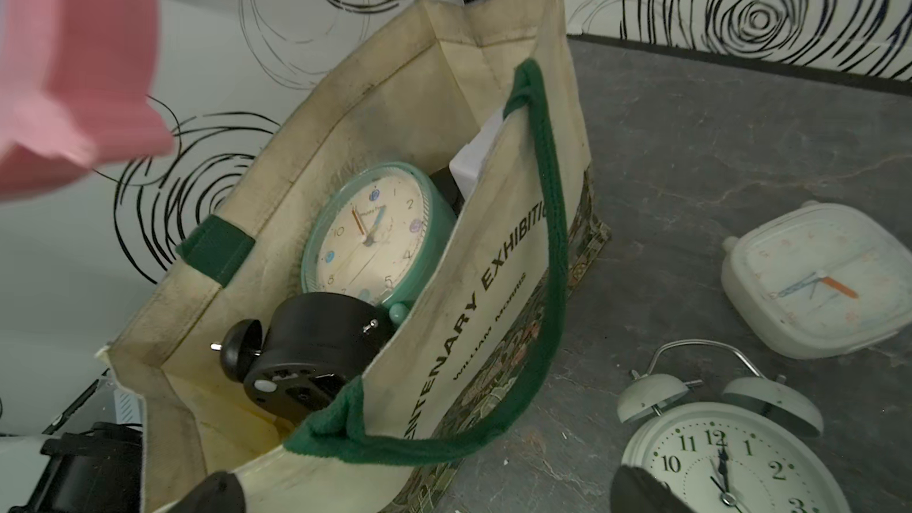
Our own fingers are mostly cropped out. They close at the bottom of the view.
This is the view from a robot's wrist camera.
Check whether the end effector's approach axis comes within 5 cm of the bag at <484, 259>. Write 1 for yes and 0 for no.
1

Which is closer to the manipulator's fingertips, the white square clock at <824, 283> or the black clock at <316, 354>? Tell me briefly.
Go with the black clock.

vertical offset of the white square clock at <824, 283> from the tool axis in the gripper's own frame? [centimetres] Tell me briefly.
It's 4.0 cm down.

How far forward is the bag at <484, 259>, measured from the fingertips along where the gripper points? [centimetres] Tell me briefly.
About 11.9 cm, forward only.

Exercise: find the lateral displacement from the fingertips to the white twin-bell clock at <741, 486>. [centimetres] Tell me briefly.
That's 18.7 cm right.

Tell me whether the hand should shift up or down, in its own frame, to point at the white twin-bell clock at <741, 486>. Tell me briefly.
Shift down.

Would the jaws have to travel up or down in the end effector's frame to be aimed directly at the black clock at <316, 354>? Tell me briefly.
It's down.

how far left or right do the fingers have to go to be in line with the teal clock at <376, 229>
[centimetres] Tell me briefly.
Just about 4.0 cm left.

